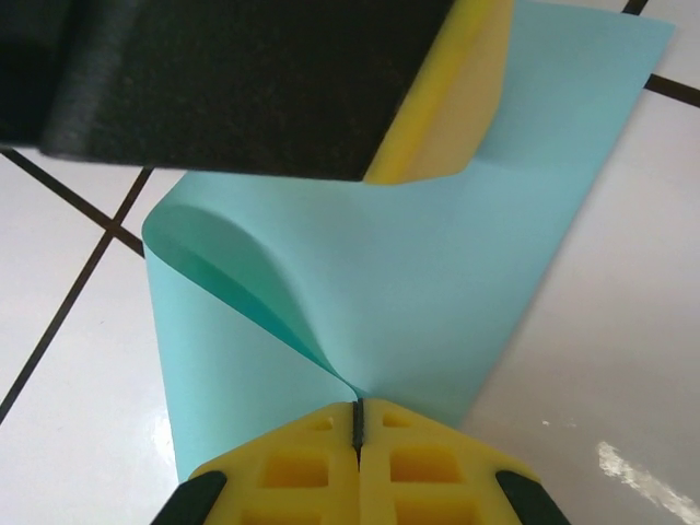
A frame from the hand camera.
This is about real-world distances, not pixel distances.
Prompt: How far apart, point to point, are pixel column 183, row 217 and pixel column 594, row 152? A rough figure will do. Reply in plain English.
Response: The Euclidean distance from pixel column 183, row 217 to pixel column 594, row 152 measures 11 cm.

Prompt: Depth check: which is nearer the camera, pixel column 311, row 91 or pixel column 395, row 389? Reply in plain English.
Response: Of pixel column 311, row 91 and pixel column 395, row 389, nearest the camera position is pixel column 311, row 91.

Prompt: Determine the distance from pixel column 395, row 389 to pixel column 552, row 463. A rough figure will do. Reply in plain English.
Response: The distance separating pixel column 395, row 389 and pixel column 552, row 463 is roughly 4 cm.

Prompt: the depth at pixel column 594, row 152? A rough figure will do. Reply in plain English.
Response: From the lens, pixel column 594, row 152 is about 10 cm away.

